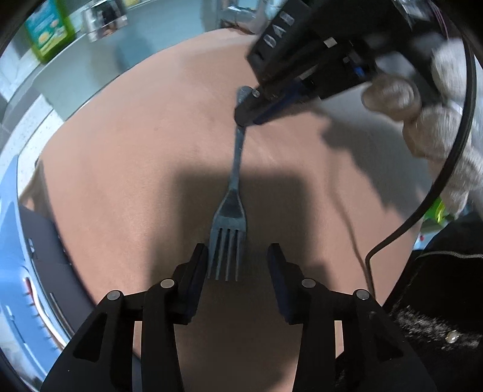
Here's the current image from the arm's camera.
| the brown mat located at 136,157 camera distance (centimeters) | 14 |
| the surface at 224,125 vs the metal fork located at 232,211 depth delta (centimeters) | 2 |
| the surface at 303,306 observed depth (centimeters) | 6 |
| the surface at 265,247 camera range (centimeters) | 13 |
